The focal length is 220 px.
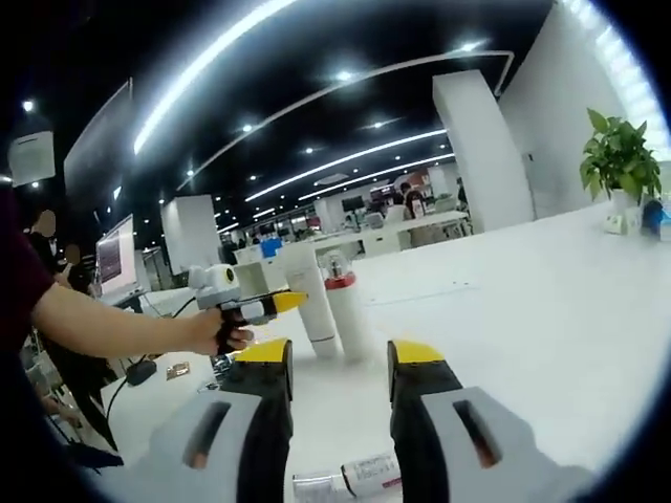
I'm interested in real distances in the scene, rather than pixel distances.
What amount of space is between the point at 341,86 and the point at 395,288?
112.08 inches

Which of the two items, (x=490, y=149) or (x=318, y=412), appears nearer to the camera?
(x=318, y=412)

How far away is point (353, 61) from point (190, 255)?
4.399 metres

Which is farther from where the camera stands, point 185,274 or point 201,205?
point 201,205

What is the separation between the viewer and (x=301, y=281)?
0.305m

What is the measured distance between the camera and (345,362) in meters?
0.299

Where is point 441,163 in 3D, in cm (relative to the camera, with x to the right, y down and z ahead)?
(242.6, -194.3, 464.8)

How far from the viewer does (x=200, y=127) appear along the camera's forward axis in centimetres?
238.9

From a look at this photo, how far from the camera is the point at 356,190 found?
16.387 feet

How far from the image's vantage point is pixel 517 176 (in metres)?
1.899

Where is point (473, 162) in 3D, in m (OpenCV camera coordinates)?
(1.537, -0.953, 2.102)

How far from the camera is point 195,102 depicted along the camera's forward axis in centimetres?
186.1

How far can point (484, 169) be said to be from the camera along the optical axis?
205.4 cm

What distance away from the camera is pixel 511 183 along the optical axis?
1.944 meters

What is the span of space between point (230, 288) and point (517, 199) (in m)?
2.830

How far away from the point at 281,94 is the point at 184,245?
11.059 feet

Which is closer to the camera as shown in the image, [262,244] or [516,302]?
[516,302]

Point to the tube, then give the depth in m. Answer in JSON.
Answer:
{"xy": [311, 301], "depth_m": 0.310}

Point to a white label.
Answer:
(351, 478)
